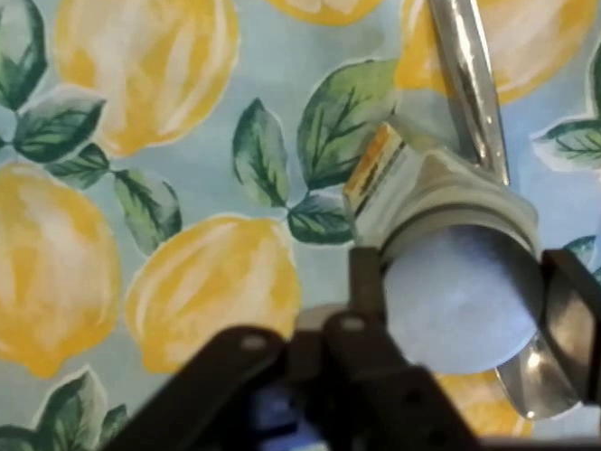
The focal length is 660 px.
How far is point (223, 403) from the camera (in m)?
0.101
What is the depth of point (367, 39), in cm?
25.4
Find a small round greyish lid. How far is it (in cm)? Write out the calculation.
Position in the image: (464, 285)
Edges: (457, 225), (471, 372)
Span in pixels = sqrt((471 - 457)^2 + (372 - 225)^2) = 148 px
True span ≈ 4.0 cm
Depth = focal length * true span / span in pixels = 660 * 4.0 / 148 = 17.8 cm
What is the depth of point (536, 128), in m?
0.269
